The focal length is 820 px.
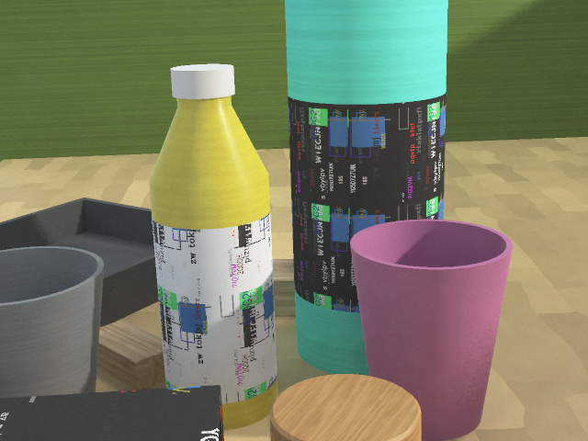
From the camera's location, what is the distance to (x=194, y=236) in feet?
1.265

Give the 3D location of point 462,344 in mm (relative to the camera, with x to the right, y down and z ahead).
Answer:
(78, 57, 379)

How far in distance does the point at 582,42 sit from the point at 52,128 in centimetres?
69.8

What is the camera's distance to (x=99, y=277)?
0.407m

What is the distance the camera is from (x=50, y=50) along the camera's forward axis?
104.4 cm

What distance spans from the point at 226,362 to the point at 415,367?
93 millimetres

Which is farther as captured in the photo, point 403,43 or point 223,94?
point 403,43

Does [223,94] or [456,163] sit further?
[456,163]

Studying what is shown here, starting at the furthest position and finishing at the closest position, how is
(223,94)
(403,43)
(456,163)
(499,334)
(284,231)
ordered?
(456,163)
(284,231)
(499,334)
(403,43)
(223,94)

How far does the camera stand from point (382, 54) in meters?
0.412

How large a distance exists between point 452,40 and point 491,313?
29.12 inches

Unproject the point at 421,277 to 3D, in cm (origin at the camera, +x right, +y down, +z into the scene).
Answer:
(5.6, 2.5, 36.4)

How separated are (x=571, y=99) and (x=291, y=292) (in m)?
0.688

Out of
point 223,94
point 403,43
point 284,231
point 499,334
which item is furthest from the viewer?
point 284,231

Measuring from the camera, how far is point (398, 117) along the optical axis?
422 millimetres

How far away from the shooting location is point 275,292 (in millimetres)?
546

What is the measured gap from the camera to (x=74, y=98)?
106.2cm

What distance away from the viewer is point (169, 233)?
1.283 feet

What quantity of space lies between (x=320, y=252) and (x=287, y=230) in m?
0.288

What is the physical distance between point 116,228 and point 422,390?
40.3 cm

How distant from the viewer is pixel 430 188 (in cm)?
44.5

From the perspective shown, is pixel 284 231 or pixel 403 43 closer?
pixel 403 43

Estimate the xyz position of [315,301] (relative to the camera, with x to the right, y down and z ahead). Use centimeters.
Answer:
(1.2, 4.6, 46.4)
